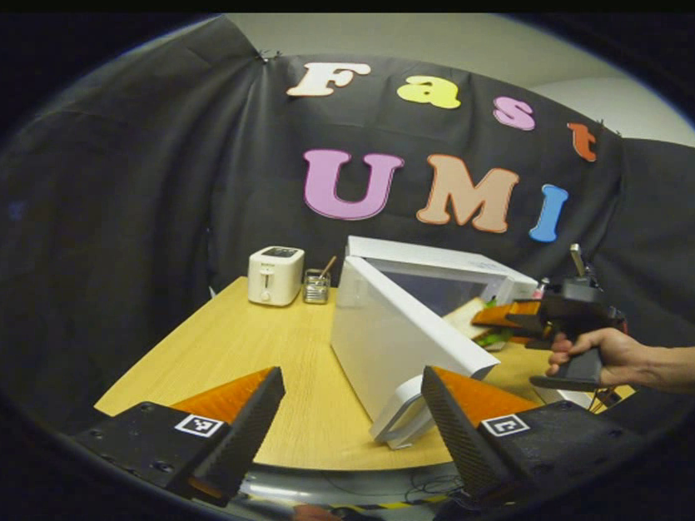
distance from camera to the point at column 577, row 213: 74 cm.
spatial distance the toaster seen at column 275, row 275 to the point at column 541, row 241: 94 cm.
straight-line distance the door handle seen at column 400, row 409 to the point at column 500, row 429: 16 cm.
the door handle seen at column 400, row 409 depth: 20 cm.
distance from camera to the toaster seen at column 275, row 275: 66 cm.
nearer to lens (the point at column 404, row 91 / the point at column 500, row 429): The point at column 500, row 429.
